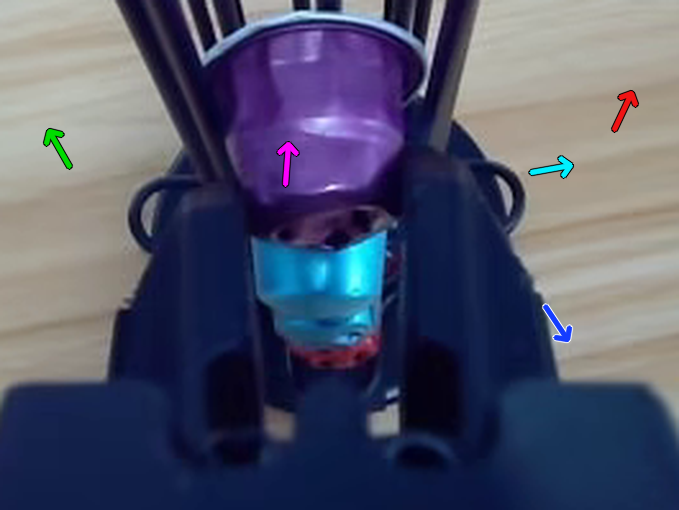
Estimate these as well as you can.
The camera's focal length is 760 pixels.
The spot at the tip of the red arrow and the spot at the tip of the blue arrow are 88 millimeters apart.
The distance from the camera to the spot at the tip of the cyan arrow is 249 millimeters.
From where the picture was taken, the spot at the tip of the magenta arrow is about 106 millimeters away.
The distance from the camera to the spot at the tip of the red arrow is 257 millimeters.
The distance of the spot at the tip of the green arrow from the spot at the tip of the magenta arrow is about 174 millimeters.
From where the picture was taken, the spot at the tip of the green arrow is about 252 millimeters away.
